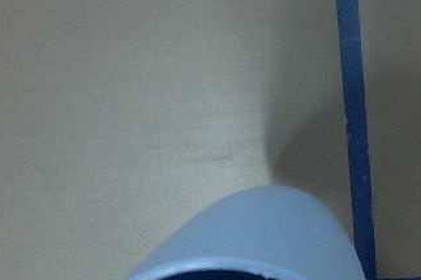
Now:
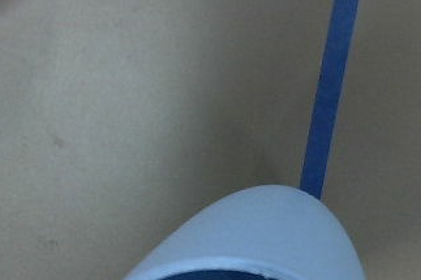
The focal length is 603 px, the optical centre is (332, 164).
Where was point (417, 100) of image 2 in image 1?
out of view
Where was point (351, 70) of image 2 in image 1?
out of view
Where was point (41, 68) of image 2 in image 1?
out of view
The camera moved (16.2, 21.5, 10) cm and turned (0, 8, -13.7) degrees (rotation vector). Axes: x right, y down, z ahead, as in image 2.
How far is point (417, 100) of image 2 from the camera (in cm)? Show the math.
In image 1: out of view, so can't triangulate
Depth by eye ~ 25.2 cm
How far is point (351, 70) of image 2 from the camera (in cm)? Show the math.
In image 1: out of view, so can't triangulate
Depth by eye ~ 24.9 cm
